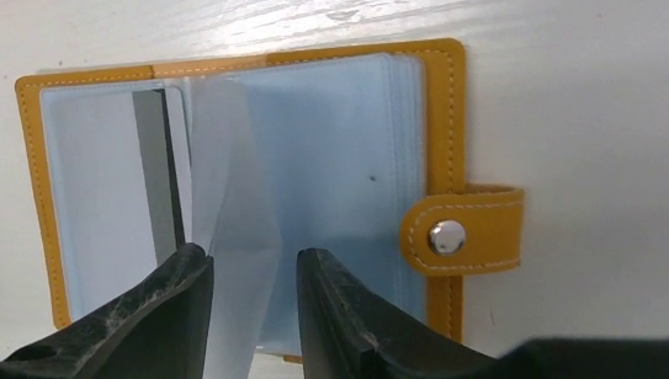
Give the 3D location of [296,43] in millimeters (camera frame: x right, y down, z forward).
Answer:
(-13, -46, 169)

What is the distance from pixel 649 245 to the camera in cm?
15.9

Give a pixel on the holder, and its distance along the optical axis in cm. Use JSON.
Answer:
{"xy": [101, 186], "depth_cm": 19.3}

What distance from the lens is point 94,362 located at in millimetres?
64

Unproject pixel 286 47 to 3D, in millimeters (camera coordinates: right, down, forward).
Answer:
(-16, -45, 170)

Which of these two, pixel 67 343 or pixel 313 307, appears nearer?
pixel 67 343

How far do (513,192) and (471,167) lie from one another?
0.058 ft

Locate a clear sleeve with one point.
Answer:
(234, 211)

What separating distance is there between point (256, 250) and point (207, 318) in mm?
29

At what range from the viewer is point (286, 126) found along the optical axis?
0.16 meters

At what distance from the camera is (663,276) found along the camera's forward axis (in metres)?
0.16

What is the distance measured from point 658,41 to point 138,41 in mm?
156

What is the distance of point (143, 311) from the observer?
89 millimetres

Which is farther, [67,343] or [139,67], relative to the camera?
[139,67]

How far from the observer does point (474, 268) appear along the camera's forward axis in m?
0.15

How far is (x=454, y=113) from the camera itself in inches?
6.25

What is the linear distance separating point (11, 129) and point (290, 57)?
0.12m

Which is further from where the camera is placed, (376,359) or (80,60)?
(80,60)

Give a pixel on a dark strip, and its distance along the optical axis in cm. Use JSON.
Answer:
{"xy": [152, 161], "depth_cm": 18.4}

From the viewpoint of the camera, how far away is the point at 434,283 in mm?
164
